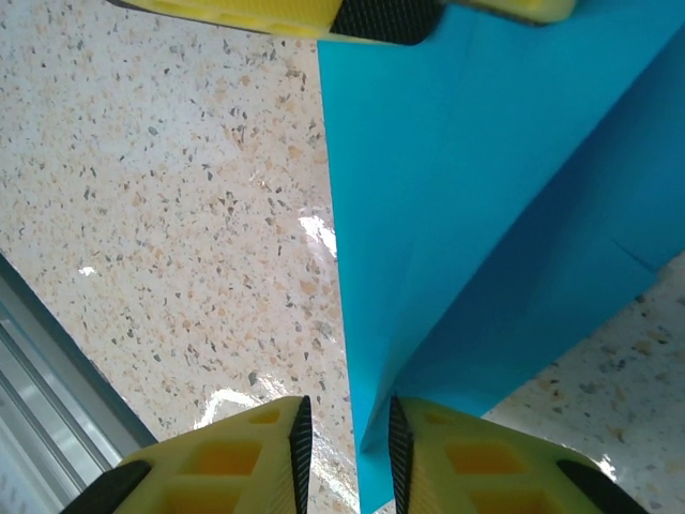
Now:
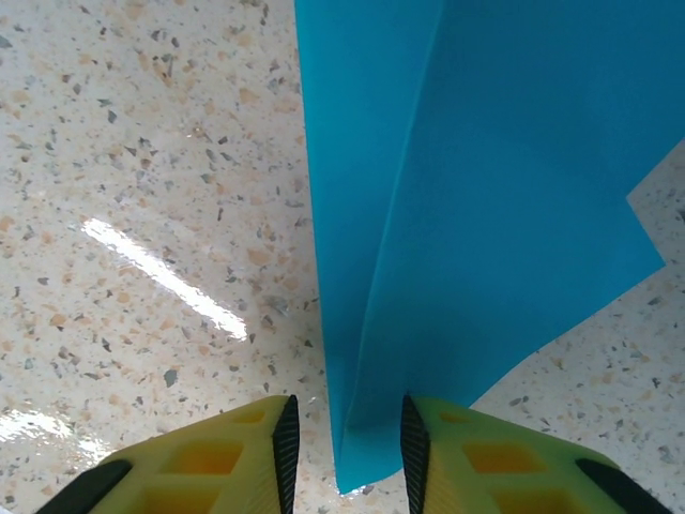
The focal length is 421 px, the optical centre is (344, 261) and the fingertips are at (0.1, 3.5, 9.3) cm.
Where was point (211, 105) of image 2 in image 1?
[269, 162]
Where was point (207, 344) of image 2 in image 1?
[275, 356]
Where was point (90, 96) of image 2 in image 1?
[197, 163]
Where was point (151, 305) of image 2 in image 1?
[238, 320]
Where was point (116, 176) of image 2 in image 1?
[213, 220]
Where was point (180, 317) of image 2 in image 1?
[256, 331]
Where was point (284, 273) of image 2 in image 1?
[327, 303]
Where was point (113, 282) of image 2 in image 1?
[215, 299]
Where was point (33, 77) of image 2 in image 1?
[168, 153]
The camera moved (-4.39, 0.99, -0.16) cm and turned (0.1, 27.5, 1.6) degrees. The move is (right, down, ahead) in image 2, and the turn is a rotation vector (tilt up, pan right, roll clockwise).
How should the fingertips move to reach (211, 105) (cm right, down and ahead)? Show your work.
Match in image 1: (269, 162)
Lens distortion: small
With the camera's turn undone = (269, 162) rotated by (-0.1, -27.5, -1.6) degrees = (16, 145)
Parallax in x = 16 - 211 = -195 px
Pixels from centre = 16 - 344 = -328 px
Depth = (focal length × move right - pixels from centre × move ahead) / parallax = (421 × (-4.39) - (-328) × (-0.16)) / (-195) = (-1848.19 - 52.48) / (-195) = -1900.67 / (-195) = 9.7 cm
Right of the camera = (x - centre x) × depth / focal length = (211 - 344) × 9.7 / 421 = -3.1 cm
Down from the camera = (y - centre y) × depth / focal length = (105 - 261) × 9.7 / 421 = -3.6 cm
Offset = (right, down, depth) - fingertips = (-3.1, -3.6, 9.7) - (0.1, 3.5, 9.3) = (-3.2, -7.1, 0.4) cm
If I closed now, would that point be between the fingertips? no
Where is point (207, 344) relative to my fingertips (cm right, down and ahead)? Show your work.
Match in image 1: (275, 356)
Lens distortion: small
With the camera's turn undone = (275, 356) rotated by (-0.1, -27.5, -1.6) degrees = (33, 384)
Parallax in x = 33 - 207 = -174 px
Pixels from centre = 33 - 344 = -311 px
Depth = (focal length × move right - pixels from centre × move ahead) / parallax = (421 × (-4.39) - (-311) × (-0.16)) / (-174) = (-1848.19 - 49.76) / (-174) = -1897.95 / (-174) = 10.9 cm
Right of the camera = (x - centre x) × depth / focal length = (207 - 344) × 10.9 / 421 = -3.5 cm
Down from the camera = (y - centre y) × depth / focal length = (344 - 261) × 10.9 / 421 = 2.1 cm
Offset = (right, down, depth) - fingertips = (-3.5, 2.1, 10.9) - (0.1, 3.5, 9.3) = (-3.6, -1.4, 1.6) cm
If I closed now, would that point be between the fingertips? no
